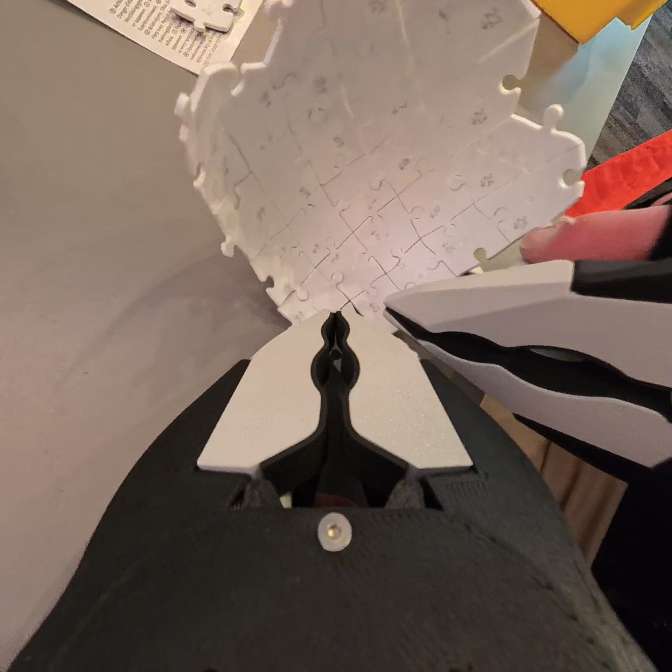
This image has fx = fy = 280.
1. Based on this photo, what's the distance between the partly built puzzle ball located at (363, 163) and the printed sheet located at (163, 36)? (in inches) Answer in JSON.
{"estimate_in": 5.2}
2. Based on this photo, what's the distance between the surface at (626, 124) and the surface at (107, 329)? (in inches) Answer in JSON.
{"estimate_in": 101.0}
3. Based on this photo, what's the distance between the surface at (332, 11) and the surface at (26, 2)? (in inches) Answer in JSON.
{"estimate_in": 6.2}
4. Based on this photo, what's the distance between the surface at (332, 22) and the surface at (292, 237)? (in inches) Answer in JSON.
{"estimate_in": 2.7}
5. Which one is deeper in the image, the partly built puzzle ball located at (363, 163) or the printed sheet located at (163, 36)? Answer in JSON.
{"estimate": "printed sheet"}
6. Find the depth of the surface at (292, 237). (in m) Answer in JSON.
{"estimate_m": 0.126}
